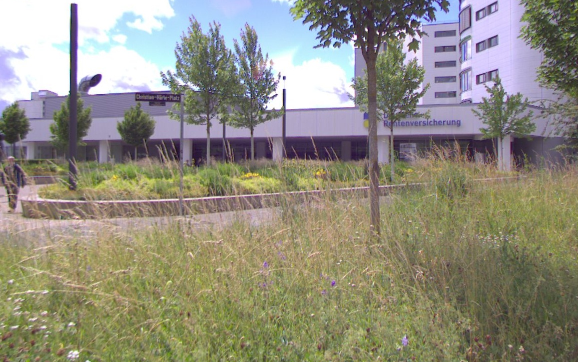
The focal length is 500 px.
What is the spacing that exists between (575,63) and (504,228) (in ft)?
24.3

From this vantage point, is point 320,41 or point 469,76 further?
point 469,76

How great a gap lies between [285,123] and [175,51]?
24579mm

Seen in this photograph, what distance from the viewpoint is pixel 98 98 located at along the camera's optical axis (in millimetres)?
61782

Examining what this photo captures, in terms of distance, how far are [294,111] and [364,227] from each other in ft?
128

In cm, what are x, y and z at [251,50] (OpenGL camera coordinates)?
(-173, 587, -2288)

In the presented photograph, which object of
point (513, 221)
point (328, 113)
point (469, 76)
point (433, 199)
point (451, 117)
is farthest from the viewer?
point (469, 76)

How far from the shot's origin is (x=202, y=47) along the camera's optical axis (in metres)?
19.5

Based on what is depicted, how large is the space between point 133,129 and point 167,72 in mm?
22844

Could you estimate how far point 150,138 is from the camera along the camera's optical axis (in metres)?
51.9

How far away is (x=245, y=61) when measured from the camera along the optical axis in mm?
22137

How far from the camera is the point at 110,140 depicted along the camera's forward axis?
53.1 m

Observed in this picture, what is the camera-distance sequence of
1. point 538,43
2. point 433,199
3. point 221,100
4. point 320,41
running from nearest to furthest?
1. point 320,41
2. point 433,199
3. point 538,43
4. point 221,100

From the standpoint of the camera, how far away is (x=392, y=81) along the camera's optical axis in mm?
20853

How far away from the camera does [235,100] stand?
20602mm

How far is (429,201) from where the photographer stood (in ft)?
26.1

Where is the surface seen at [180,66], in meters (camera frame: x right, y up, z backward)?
(-4.48, 4.52, -20.17)

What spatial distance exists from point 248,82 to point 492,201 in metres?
15.8

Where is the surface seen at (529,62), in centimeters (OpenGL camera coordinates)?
(2194, 1038, -4526)

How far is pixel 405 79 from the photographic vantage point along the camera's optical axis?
2105 centimetres

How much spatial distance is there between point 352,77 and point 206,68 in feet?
21.0

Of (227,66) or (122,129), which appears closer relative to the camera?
(227,66)

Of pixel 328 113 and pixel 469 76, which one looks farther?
pixel 469 76
